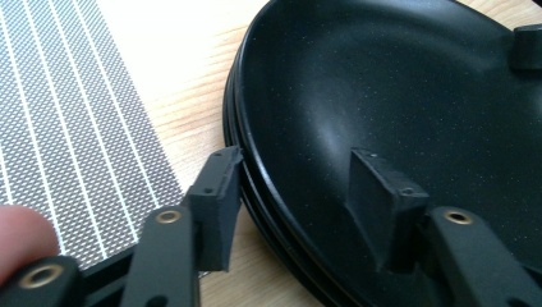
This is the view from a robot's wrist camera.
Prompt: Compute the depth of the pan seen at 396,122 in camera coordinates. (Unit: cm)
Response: 17.0 centimetres

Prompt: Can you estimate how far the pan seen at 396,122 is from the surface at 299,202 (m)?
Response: 0.102 metres

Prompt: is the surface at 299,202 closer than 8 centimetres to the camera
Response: no

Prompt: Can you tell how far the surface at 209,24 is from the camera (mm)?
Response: 194 millimetres

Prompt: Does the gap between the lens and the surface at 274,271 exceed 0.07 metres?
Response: yes

